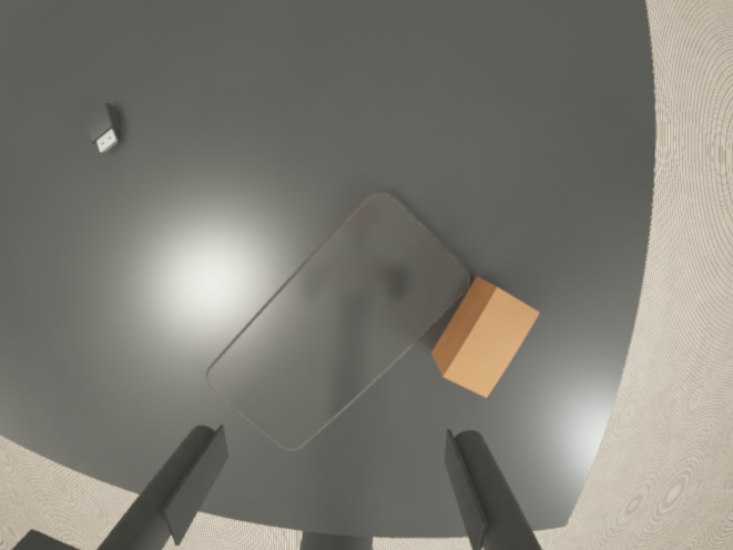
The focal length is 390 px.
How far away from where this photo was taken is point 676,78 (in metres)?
0.781

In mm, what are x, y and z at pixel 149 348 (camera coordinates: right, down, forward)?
(-142, 48, 224)

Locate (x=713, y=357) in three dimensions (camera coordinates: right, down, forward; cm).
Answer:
(116.0, 28.5, 91.3)

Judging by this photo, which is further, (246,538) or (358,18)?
(246,538)

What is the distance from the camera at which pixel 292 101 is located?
0.202 meters

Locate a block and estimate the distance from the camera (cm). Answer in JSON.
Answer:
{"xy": [482, 337], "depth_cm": 18.6}

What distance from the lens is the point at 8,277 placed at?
21.6 cm

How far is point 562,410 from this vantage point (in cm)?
23.3

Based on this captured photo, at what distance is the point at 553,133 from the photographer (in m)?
0.206

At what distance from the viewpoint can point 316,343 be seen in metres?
0.215

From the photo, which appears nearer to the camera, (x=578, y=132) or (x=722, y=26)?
(x=578, y=132)

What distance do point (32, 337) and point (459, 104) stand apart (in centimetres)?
34.8

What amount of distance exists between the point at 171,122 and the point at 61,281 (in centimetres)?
13.8

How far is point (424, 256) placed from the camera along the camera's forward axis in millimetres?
208

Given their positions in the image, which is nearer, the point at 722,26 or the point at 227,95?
the point at 227,95

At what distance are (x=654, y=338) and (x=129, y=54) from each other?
125.7 cm

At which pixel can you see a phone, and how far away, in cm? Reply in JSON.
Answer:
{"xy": [338, 322], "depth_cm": 21.3}

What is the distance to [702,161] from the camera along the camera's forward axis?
0.819 m

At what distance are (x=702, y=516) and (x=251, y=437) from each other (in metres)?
2.043
